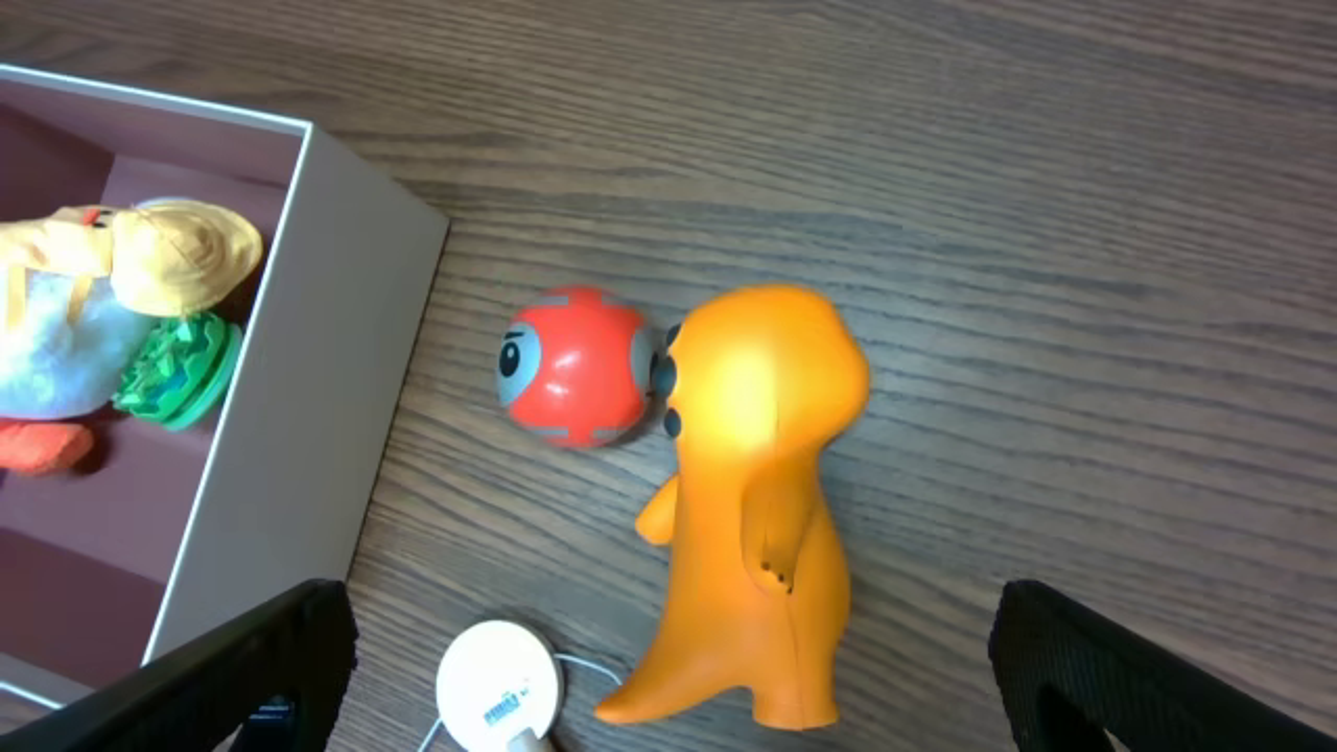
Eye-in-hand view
If the robot picked up the red ball, it would carry it to the green ribbed toy by moving it to the left in the frame.
direction to move the green ribbed toy to reach the painted eye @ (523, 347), left or right: right
